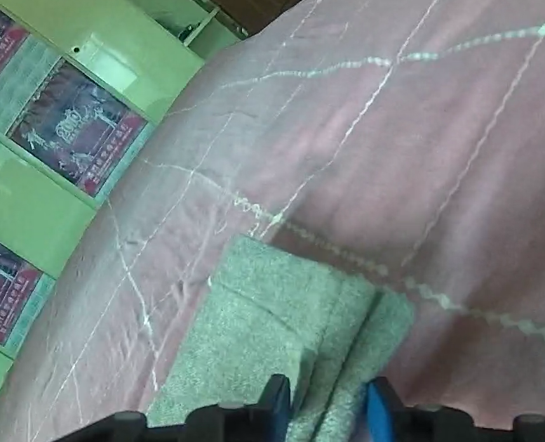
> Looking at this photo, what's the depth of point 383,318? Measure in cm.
15.7
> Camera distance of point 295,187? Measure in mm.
294
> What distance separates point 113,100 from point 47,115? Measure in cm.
29.0
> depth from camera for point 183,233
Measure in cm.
43.3
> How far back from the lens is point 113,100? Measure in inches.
75.0
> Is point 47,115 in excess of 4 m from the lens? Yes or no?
No
